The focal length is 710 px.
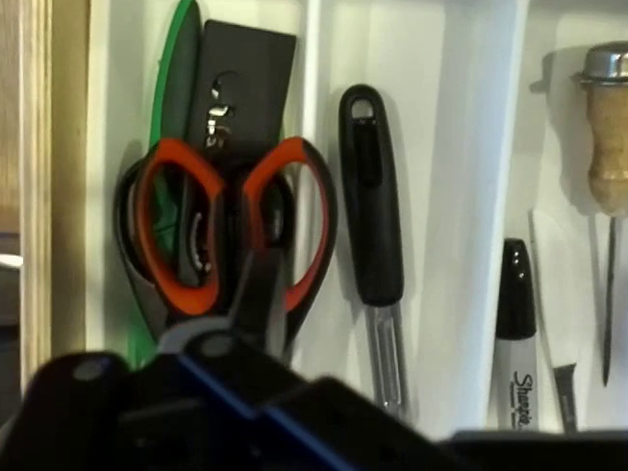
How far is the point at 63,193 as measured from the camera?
29.7 centimetres

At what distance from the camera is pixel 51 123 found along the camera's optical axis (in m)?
0.281

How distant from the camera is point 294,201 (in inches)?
12.80

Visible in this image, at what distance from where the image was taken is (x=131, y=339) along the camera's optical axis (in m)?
0.351

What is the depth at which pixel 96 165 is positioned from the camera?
0.321 meters

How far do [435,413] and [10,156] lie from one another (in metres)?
0.937

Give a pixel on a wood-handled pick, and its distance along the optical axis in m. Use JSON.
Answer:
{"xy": [615, 136], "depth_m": 0.333}

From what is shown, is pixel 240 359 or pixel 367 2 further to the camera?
pixel 367 2

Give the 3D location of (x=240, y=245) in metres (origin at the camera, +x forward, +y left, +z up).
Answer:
(0.316, 0.032, -0.004)

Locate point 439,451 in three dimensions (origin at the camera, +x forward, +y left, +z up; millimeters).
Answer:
(86, -15, -26)

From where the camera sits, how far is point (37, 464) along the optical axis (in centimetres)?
9.1

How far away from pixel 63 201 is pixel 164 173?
48 mm

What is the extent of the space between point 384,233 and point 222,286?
3.38 inches

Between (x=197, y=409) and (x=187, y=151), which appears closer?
(x=197, y=409)

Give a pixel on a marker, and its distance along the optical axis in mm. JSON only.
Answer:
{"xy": [514, 347], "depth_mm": 361}

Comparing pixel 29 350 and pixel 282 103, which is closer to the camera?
pixel 29 350

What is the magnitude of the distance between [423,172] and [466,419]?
0.409 feet

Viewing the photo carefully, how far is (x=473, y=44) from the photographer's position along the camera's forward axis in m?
0.338

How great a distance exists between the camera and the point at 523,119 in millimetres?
354
